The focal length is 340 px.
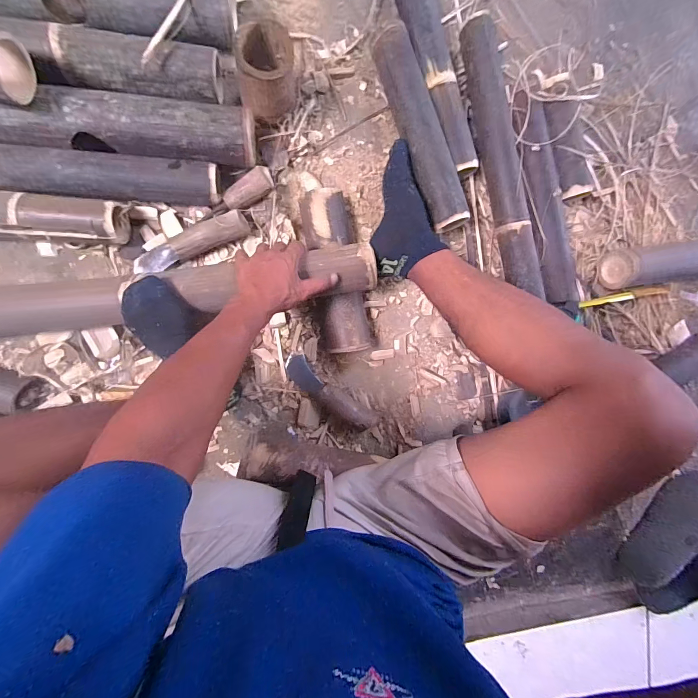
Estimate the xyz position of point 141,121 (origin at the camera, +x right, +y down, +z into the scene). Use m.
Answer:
(-0.303, -0.333, 0.502)

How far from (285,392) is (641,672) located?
34.85 inches

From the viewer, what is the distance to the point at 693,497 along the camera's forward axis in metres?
0.69

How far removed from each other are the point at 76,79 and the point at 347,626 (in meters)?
0.80

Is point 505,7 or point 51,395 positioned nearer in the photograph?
point 51,395

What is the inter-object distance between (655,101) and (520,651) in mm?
1115

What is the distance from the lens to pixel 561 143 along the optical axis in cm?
62.0

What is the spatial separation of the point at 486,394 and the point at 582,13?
0.79 metres

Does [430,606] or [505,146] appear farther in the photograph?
[505,146]

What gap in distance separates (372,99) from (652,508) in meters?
1.00

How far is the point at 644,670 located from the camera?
67.3cm

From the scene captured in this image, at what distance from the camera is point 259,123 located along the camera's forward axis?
58.8 cm

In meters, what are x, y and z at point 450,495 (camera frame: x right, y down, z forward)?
(0.121, 0.176, 0.411)

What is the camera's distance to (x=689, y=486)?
2.341 ft

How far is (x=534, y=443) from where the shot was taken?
16.17 inches

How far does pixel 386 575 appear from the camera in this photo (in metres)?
0.39

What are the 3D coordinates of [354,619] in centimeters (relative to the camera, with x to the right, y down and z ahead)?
(0.6, 28.8, 36.5)

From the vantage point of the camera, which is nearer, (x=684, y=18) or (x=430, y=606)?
(x=430, y=606)

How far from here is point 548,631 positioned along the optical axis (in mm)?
670

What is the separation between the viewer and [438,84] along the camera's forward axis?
0.58 m

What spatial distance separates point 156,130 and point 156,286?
235 mm

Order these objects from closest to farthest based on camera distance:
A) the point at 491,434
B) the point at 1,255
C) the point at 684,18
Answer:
the point at 491,434, the point at 1,255, the point at 684,18

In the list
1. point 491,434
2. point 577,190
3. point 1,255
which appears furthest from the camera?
point 577,190
